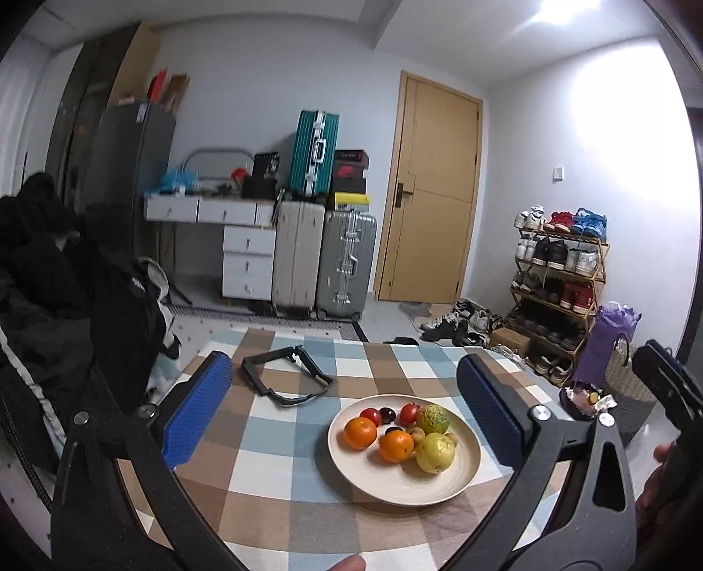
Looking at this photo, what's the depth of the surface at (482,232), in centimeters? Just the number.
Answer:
273.5
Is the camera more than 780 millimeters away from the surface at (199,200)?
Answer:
yep
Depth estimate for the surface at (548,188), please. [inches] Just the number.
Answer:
70.5
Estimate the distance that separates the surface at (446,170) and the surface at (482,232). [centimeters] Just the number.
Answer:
80.2
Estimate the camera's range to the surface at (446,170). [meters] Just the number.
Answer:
2.574
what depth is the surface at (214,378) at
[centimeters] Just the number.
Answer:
8.6
